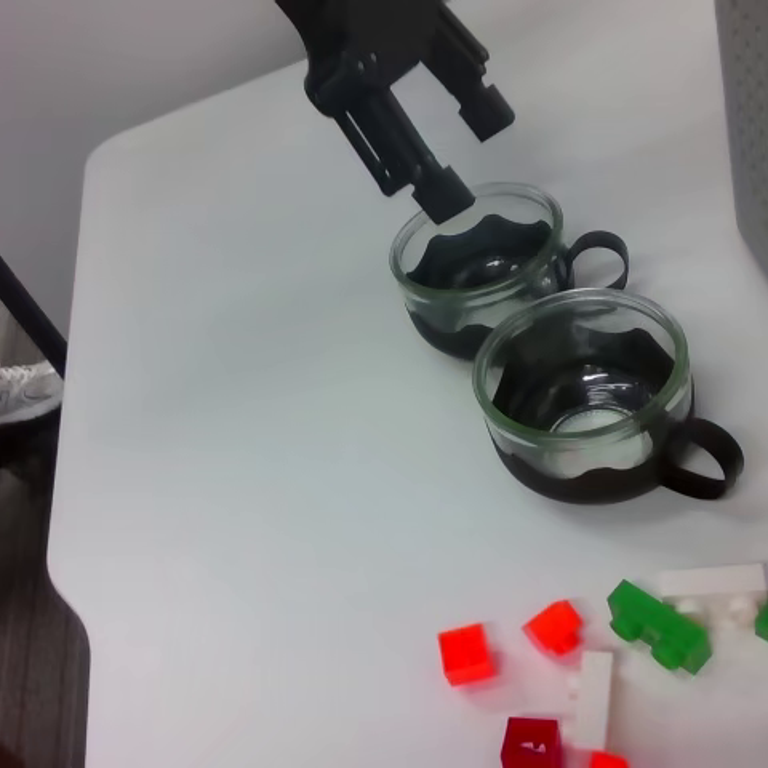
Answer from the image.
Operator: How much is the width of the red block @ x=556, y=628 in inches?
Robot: 0.6
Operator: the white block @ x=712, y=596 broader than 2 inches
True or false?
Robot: false
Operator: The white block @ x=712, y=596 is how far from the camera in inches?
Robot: 12.1
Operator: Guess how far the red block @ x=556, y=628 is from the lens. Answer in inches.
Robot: 12.5
